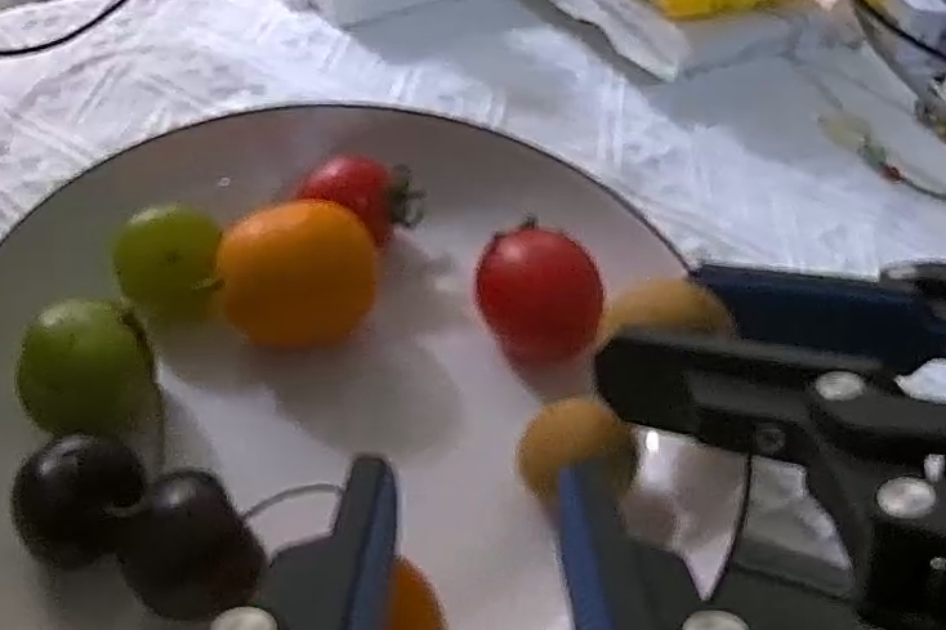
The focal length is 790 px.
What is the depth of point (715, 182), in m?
0.26
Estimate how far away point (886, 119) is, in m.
0.30
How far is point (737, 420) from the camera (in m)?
0.12
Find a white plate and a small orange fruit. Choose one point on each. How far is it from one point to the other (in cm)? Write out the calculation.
White plate: pixel (422, 389), depth ≈ 18.4 cm
Small orange fruit: pixel (299, 262), depth ≈ 16.8 cm
Gap in the image plane ≈ 3.9 cm
Depth gap = 18.4 − 16.8 = 1.6 cm
Distance = √(gap in the image plane² + depth gap²) = √(3.9² + 1.6²) = 4.2 cm
